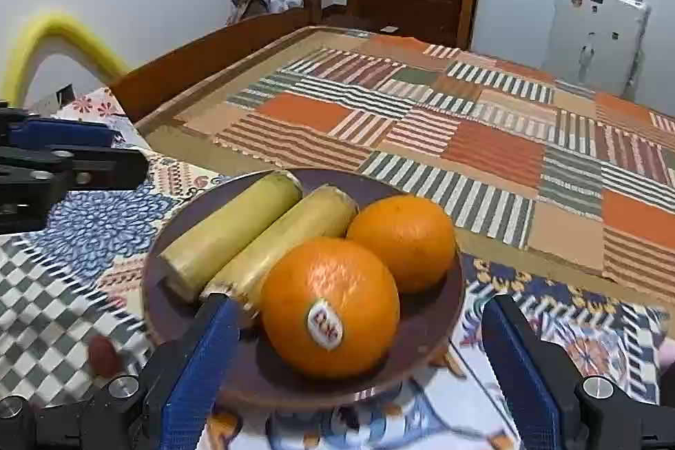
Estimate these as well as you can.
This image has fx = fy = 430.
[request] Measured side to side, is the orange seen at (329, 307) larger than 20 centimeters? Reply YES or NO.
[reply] NO
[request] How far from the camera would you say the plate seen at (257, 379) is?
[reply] ~19.1 centimeters
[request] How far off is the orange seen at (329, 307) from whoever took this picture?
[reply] ~17.3 centimeters
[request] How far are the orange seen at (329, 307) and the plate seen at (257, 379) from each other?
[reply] ~5.9 centimeters
